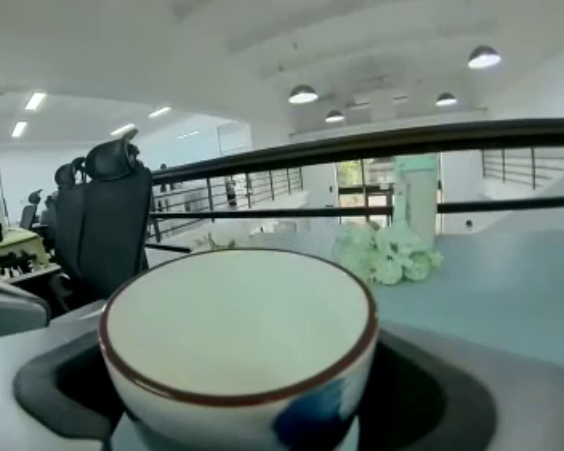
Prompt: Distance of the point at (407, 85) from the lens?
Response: 501.2 cm

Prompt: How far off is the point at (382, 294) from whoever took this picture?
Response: 33.8 cm

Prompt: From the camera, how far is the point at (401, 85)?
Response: 507.7 cm

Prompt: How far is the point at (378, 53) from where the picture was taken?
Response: 422.7 cm

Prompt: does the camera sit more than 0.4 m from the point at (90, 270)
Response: yes

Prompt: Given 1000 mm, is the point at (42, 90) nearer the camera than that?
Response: no

